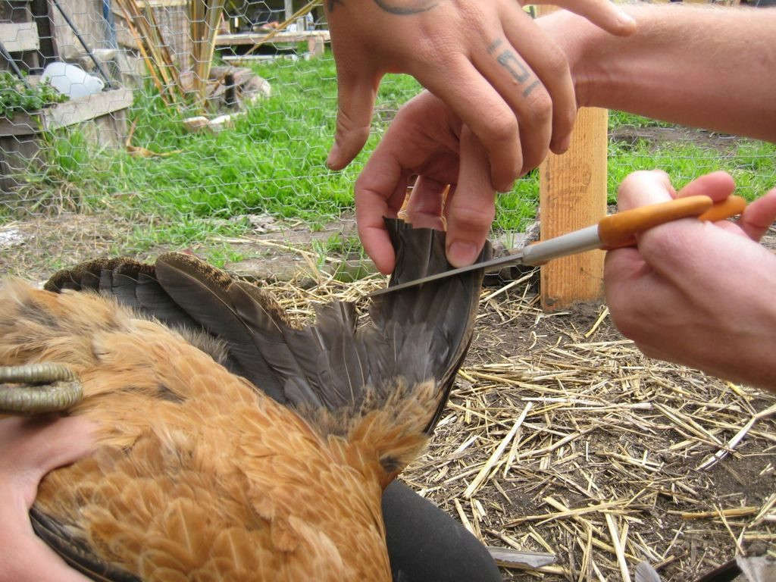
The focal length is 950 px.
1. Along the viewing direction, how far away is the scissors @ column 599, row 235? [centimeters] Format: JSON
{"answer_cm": 56.6}
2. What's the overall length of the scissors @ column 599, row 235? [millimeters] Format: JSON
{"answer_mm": 227}
